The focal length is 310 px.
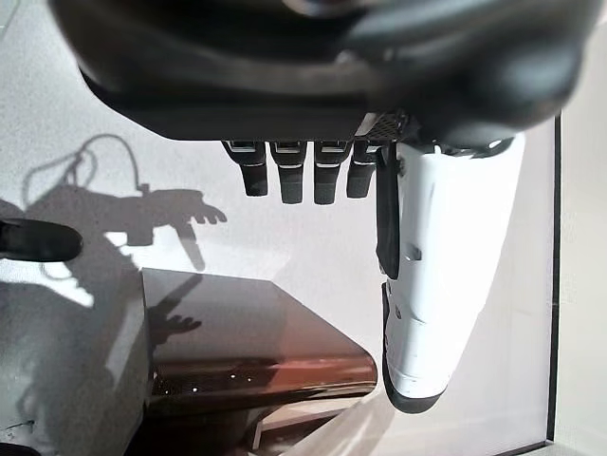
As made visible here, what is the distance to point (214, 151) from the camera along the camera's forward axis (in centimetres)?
70.4

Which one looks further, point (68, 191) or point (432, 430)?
point (432, 430)

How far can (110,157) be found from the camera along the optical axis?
0.60 metres

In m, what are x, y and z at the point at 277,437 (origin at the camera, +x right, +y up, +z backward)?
(-0.034, -0.240, -0.354)

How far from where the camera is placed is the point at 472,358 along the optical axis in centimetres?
121.0

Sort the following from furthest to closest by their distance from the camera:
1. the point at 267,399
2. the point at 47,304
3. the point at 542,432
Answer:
the point at 542,432, the point at 47,304, the point at 267,399

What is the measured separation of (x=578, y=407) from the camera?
1341mm

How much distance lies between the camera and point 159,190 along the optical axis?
2.127 ft

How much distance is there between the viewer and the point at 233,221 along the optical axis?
72.7 cm

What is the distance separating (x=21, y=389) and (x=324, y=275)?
2.109 ft

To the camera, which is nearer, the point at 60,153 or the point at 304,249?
the point at 60,153

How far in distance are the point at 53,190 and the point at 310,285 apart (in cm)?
58.3

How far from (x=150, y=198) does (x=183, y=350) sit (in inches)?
15.81

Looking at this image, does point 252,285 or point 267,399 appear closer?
point 267,399

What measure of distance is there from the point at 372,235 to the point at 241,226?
0.41m

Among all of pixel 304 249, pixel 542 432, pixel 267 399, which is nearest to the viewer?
pixel 267 399

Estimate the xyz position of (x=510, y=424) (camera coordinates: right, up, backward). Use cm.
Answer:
(90.5, -87.9, -136.9)

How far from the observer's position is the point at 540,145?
5.122ft

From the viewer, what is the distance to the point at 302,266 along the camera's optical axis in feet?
2.69

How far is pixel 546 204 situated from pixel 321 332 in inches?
64.86

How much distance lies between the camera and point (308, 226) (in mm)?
829

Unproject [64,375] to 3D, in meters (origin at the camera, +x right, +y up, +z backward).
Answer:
(-0.442, -0.273, -0.570)

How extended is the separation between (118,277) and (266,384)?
1.402ft
